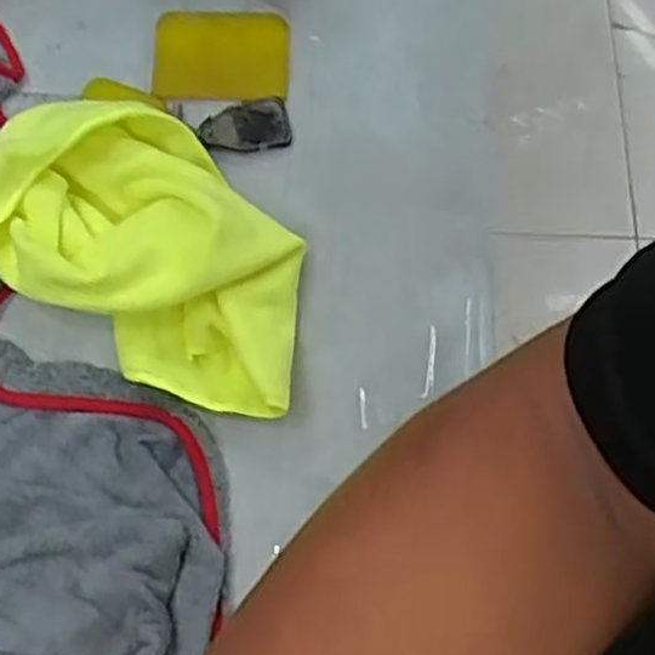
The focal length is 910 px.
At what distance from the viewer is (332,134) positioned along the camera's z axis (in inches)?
26.13

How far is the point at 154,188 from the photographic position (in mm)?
605

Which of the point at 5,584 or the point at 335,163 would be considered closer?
the point at 5,584

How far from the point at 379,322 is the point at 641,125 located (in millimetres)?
922

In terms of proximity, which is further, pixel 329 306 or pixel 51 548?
pixel 329 306

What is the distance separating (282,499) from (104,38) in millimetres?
388

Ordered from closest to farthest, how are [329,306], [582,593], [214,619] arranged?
[582,593]
[214,619]
[329,306]

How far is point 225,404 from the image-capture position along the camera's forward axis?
592 millimetres

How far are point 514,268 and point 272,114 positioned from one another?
29.39 inches

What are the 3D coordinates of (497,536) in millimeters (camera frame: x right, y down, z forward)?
(49, 60, 273)

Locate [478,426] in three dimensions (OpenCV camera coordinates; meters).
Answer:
(0.046, 0.030, 0.289)

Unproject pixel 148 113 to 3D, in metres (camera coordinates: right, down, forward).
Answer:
(-0.121, -0.145, 0.604)

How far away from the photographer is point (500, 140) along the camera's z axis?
1.460 m

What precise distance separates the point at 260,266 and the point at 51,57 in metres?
0.259

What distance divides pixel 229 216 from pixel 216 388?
11.3cm

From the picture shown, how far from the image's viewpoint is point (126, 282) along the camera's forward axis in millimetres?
581

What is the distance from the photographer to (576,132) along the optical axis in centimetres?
151.3

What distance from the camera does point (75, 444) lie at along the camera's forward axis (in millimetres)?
588

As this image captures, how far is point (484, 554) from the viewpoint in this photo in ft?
0.888

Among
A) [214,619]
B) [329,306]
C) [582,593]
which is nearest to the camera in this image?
[582,593]

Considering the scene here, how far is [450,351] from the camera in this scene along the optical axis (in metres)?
0.589

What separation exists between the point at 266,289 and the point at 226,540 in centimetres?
16.1

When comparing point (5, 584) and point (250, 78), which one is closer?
point (5, 584)
